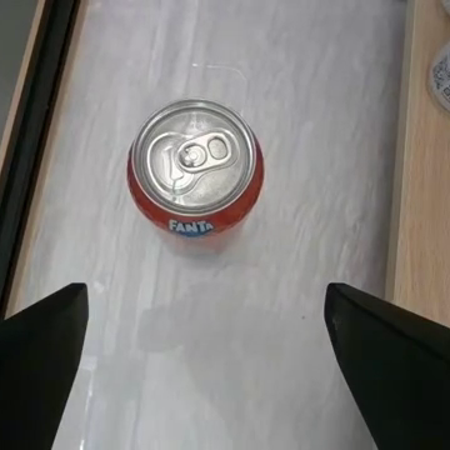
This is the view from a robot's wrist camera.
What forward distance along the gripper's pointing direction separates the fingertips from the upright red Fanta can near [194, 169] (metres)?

0.08

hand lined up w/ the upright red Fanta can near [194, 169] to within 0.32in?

no

